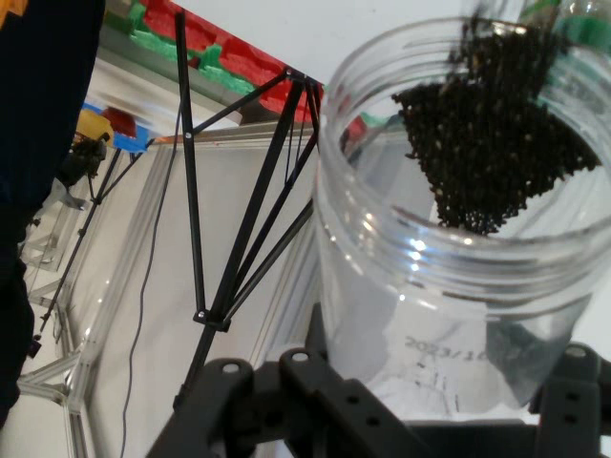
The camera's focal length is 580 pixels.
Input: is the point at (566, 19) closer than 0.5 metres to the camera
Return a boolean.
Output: True
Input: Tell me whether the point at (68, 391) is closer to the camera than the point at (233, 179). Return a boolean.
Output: False
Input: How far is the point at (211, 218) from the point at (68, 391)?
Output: 1.06 metres
